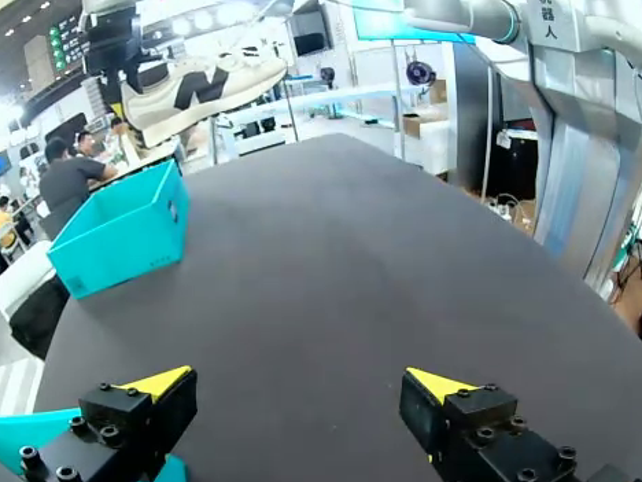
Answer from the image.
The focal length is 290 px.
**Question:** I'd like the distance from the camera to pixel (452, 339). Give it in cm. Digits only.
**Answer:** 32.1

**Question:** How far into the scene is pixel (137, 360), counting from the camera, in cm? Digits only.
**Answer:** 34.6

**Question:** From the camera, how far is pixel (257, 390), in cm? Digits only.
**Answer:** 30.0

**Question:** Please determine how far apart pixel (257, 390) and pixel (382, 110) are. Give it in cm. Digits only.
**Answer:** 474.6

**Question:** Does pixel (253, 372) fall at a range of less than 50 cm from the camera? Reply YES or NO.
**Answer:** YES.

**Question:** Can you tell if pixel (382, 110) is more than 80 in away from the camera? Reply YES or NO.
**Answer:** YES.

